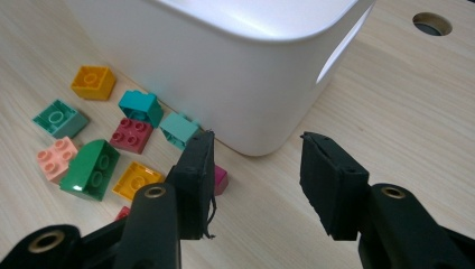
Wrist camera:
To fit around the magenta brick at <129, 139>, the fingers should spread 3.3 centimetres.
